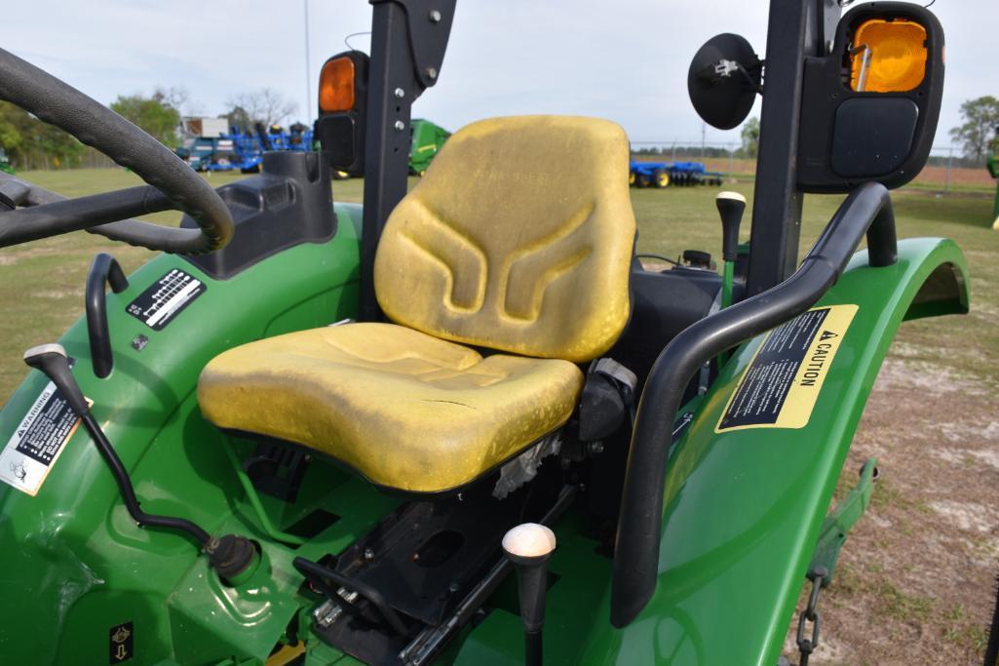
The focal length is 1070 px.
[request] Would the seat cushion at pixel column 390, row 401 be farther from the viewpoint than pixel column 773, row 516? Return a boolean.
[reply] True
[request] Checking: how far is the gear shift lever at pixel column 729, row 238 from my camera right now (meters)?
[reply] 1.377
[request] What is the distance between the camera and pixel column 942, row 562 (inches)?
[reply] 74.3
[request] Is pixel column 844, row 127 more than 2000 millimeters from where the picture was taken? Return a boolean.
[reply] False
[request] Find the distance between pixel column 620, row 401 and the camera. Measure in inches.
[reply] 53.6
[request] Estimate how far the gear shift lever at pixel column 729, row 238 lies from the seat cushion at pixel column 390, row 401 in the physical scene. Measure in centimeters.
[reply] 48.2
